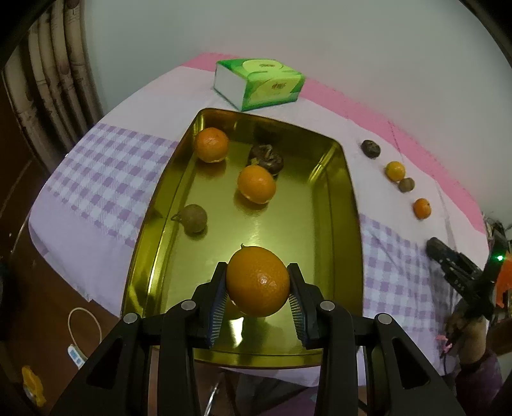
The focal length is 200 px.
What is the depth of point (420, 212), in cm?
26.1
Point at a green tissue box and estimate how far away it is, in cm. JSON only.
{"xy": [251, 84], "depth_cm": 24.2}
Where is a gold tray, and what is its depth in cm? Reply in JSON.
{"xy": [308, 224], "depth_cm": 21.2}
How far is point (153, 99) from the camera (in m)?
0.266
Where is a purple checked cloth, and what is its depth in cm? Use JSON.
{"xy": [88, 212], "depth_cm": 16.2}
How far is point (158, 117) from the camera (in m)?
0.245
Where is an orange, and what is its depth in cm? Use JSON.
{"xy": [256, 276], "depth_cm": 9.3}
